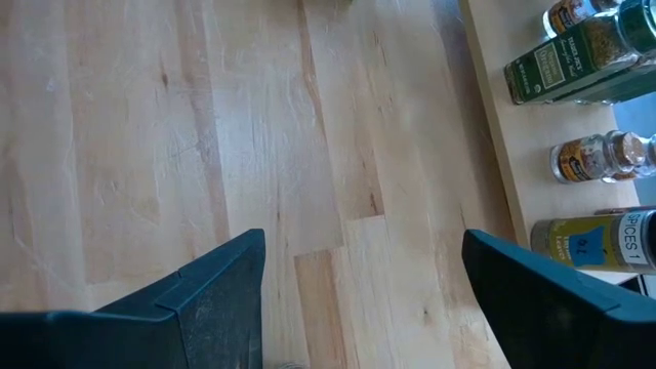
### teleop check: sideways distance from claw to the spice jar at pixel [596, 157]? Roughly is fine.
Estimate: 22 cm right.

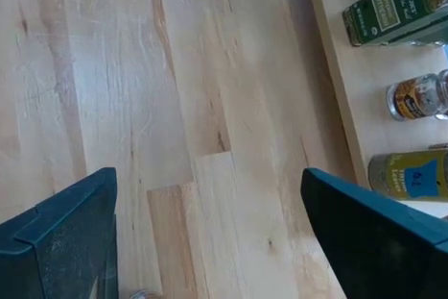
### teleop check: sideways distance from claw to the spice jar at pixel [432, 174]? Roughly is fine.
Estimate: 19 cm right.

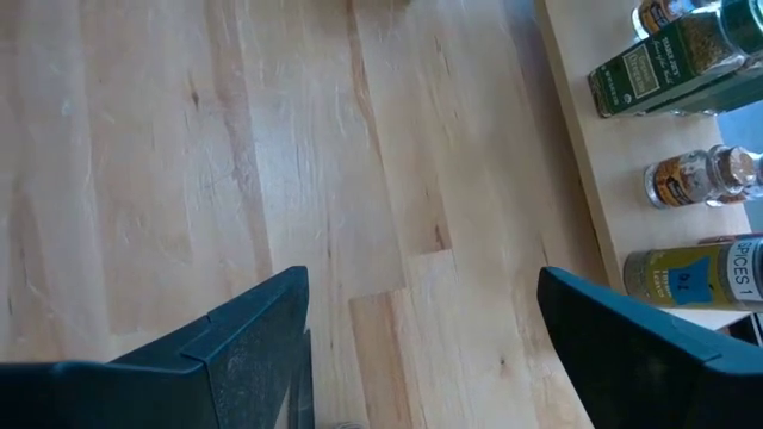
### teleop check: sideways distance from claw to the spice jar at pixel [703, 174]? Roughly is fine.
Estimate: 23 cm right.

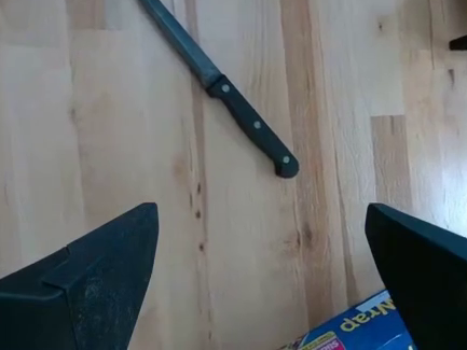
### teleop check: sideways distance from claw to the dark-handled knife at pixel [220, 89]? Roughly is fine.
Estimate: 2 cm left.

